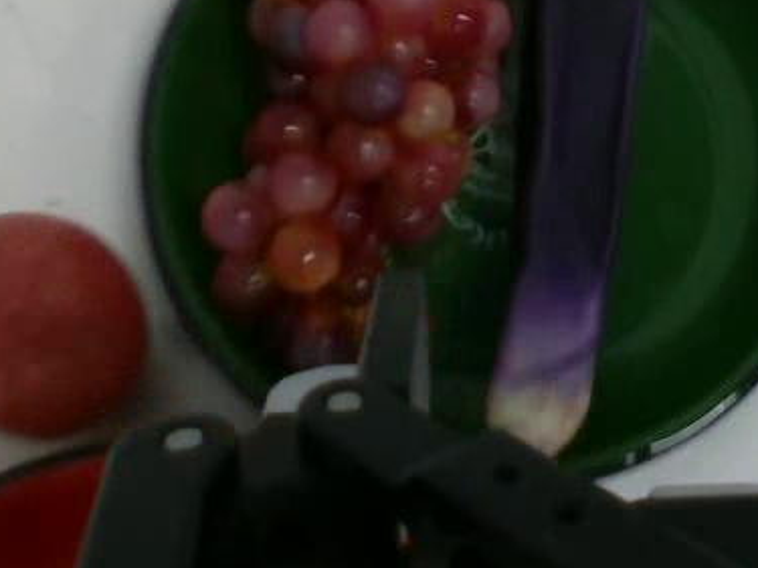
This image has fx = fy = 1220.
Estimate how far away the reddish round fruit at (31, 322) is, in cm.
35.2
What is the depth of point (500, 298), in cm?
39.6
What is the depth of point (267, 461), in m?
0.13
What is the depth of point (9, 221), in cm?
35.8
